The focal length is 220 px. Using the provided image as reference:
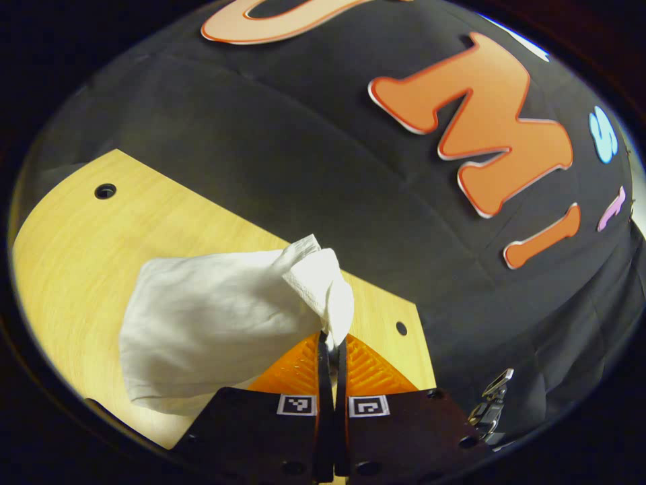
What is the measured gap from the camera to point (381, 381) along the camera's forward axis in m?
0.077

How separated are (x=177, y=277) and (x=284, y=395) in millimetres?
255

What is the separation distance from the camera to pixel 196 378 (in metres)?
0.166

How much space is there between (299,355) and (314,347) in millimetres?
12

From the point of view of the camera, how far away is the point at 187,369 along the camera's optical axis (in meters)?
0.169

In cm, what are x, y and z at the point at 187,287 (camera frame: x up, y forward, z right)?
(-6.5, 23.5, -17.7)

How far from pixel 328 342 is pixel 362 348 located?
0.021m

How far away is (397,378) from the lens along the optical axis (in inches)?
3.04

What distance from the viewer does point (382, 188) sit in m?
0.367

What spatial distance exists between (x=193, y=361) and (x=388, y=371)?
22.1 centimetres

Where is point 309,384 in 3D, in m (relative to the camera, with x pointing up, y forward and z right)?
(-0.071, 0.076, -0.007)

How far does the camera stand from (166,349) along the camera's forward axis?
173mm

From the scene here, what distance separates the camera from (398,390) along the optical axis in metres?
0.068

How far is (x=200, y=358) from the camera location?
0.183m

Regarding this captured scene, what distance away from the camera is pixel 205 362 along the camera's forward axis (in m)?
0.183

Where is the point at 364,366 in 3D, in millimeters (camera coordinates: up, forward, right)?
(-73, 93, 21)
